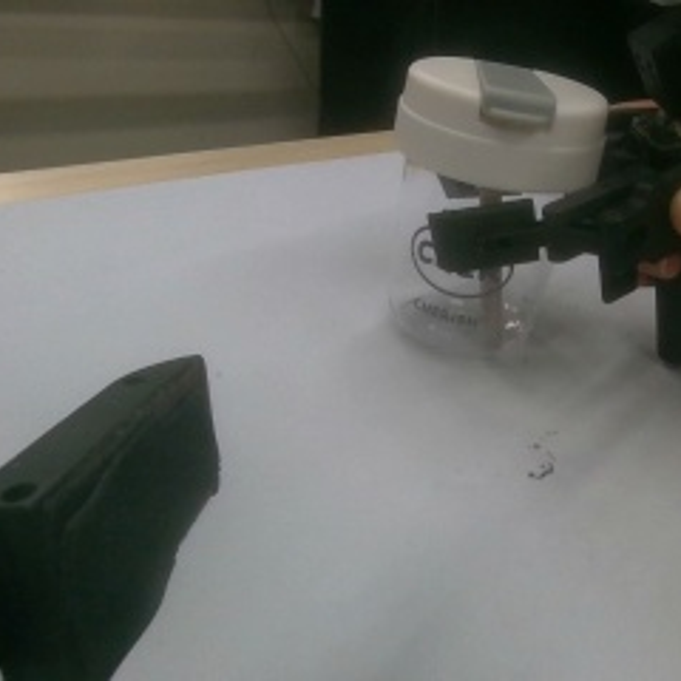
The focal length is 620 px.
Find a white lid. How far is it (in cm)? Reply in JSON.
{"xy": [520, 151], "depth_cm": 21.3}
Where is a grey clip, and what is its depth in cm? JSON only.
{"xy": [515, 95], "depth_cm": 20.6}
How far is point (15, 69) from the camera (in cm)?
123.7
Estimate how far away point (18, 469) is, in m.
0.062
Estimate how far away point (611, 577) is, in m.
0.193
